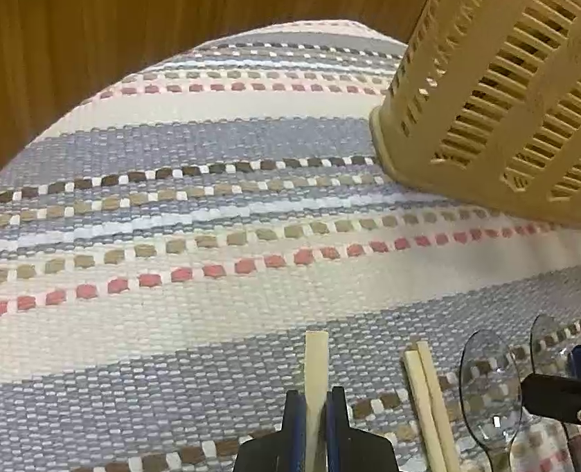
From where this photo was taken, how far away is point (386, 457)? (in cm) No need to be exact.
Maybe 9 cm.
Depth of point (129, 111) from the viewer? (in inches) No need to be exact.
9 in, roughly.
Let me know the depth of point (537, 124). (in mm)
I'd say 190 mm.
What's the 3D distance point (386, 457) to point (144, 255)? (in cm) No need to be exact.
approx 12 cm
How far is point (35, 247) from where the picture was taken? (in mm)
Somewhere near 159 mm.
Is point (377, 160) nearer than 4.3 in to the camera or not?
No
